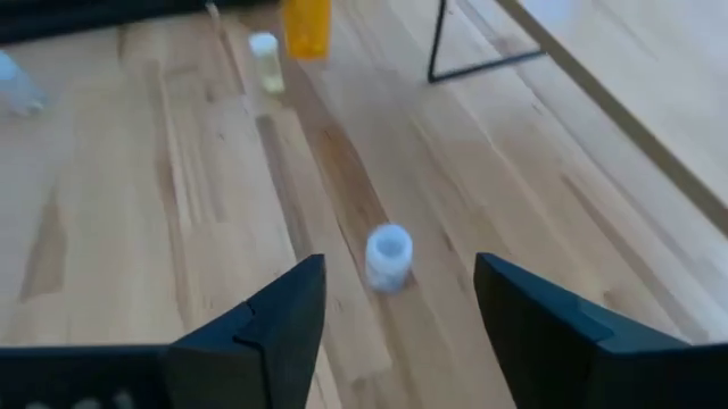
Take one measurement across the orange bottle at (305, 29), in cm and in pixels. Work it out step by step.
Real size ≈ 4.0 cm
Edge pixels: (284, 29), (329, 29)
Apparent size = 329 - 284 = 45 px
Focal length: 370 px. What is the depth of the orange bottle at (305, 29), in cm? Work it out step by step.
Depth = focal length · real size / apparent size = 370 · 4.0 / 45 = 32.9 cm
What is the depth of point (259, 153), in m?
0.37
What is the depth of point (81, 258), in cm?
30.5
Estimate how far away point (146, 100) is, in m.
0.40
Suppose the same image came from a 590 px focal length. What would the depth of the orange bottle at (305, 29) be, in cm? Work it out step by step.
Depth = focal length · real size / apparent size = 590 · 4.0 / 45 = 52.4 cm
